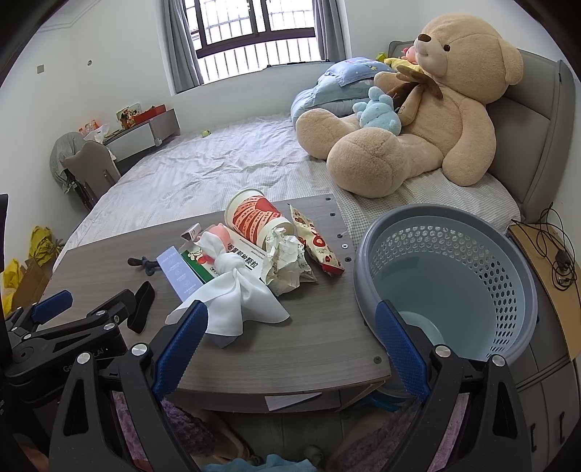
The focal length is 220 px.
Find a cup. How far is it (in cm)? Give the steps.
Pixel: (251, 215)
Opposite edges: (242, 236), (273, 205)
Size in pixels = √((273 − 242)² + (236 − 205)²) = 44 px
Real size ≈ 5.7 cm
Distance from the camera = focal length × real size ÷ size in pixels = 220 × 5.7 ÷ 44 = 28.5 cm
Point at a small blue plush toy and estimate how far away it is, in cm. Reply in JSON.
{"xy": [378, 113], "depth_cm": 63.2}
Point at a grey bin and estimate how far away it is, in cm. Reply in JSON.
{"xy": [456, 279], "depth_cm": 32.4}
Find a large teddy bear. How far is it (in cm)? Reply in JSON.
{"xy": [449, 130], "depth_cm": 56.3}
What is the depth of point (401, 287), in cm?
39.4
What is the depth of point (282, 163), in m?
0.768
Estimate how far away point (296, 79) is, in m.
1.358
